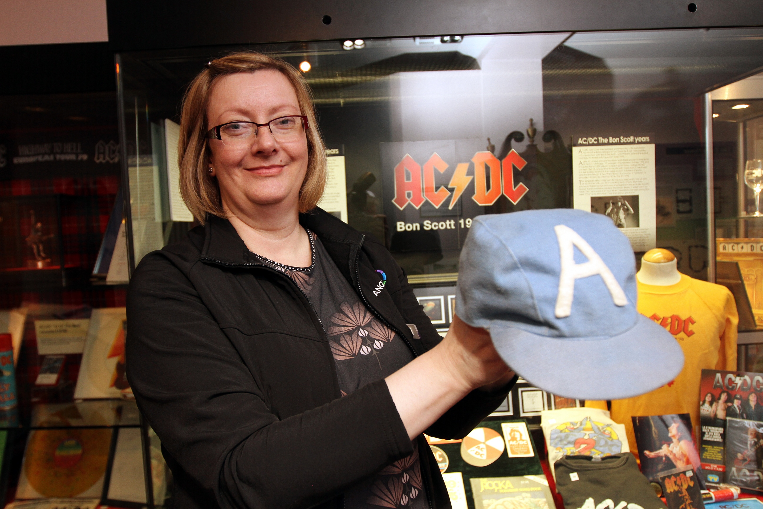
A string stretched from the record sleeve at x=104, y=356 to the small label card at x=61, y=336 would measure 0.20 m.
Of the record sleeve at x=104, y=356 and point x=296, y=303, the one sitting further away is the record sleeve at x=104, y=356.
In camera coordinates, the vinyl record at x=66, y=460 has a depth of 2.09 m.
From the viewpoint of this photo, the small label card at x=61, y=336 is 2.14 m away.
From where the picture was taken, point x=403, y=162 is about 1.84 m away.
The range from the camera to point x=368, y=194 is 1.84 m.
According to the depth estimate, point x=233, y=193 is 1.32 m from the camera.
